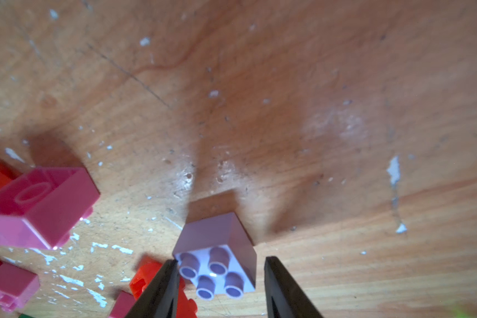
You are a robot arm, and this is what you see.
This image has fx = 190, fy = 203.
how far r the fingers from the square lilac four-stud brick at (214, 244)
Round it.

0.02 metres

